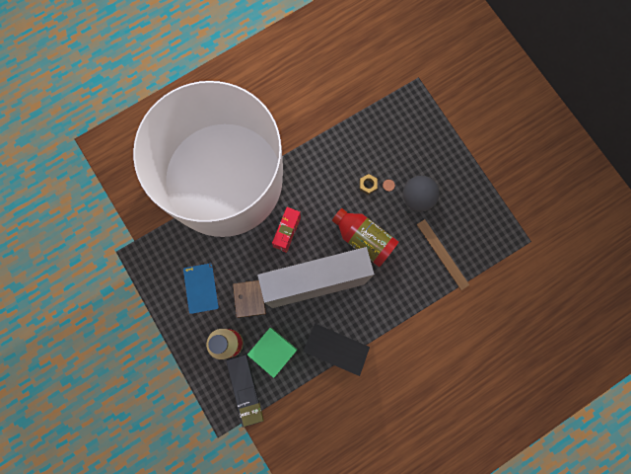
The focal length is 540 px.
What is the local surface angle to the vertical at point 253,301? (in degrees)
90°
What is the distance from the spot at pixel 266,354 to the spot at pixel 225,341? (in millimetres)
93 millimetres
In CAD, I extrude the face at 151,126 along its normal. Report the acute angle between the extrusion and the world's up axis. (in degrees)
89°
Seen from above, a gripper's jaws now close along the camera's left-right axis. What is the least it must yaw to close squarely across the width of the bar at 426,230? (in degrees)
34°
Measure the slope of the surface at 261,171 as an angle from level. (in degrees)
0°
